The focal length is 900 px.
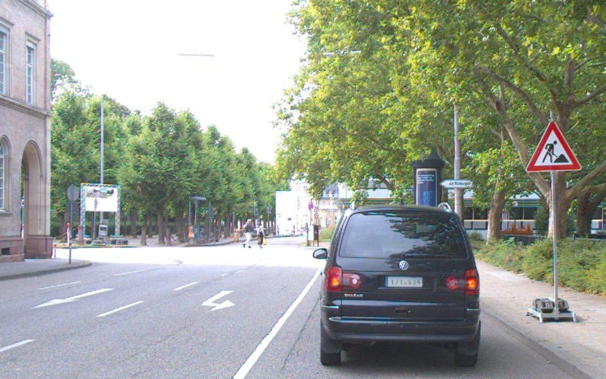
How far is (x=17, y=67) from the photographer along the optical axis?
36.6m

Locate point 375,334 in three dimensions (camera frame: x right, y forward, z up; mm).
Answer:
(702, 8653, -1347)

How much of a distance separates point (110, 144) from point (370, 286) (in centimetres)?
6700

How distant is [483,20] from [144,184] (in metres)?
43.4

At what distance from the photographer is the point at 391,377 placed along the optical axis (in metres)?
9.05

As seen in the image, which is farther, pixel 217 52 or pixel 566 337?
pixel 217 52

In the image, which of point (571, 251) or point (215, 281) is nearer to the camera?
point (571, 251)

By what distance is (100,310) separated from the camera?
1576 centimetres

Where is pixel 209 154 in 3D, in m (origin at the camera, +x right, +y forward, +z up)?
(-8.10, 79.73, 2.90)

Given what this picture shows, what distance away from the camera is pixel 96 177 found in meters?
66.3

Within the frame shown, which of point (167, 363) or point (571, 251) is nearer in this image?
point (167, 363)

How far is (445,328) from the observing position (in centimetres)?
872

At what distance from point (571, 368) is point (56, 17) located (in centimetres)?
3545

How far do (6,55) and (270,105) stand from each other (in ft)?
48.7

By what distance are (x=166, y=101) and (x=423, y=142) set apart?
1226 inches

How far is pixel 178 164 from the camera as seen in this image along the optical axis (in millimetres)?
62941

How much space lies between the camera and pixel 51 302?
688 inches

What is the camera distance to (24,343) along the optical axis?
11379 mm

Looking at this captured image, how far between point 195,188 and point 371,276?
204 ft

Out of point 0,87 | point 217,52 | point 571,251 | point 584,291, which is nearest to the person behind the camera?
point 584,291

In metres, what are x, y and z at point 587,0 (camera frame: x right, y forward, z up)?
(3.29, 10.18, 2.08)

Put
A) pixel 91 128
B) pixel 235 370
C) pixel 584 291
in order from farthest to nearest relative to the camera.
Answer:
pixel 91 128 > pixel 584 291 > pixel 235 370

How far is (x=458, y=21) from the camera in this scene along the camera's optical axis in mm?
22609
